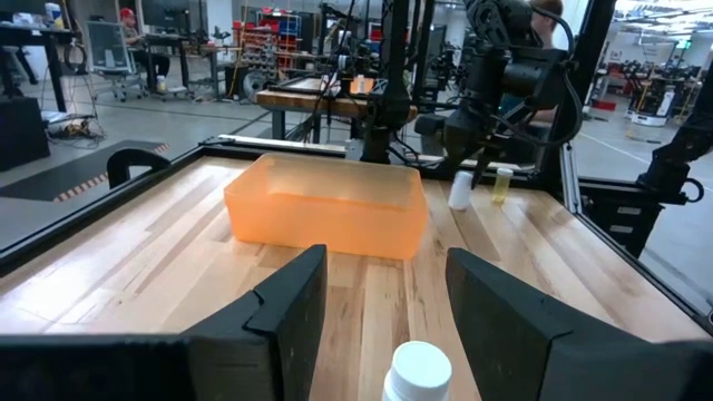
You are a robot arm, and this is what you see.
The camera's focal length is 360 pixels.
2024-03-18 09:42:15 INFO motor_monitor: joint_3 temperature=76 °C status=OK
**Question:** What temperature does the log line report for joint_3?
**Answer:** 76 °C

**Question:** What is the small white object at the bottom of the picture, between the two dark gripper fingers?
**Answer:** It is a small bottle with a white cap.

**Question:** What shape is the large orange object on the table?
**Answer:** It is rectangular, like a box with rounded corners.

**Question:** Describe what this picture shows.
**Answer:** A robot gripper's dark fingers reach over a wooden tabletop holding an orange plastic bin and a few small bottles, with robot arms and a busy workshop behind.

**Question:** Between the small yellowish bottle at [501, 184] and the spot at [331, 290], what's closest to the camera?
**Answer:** The spot at [331, 290].

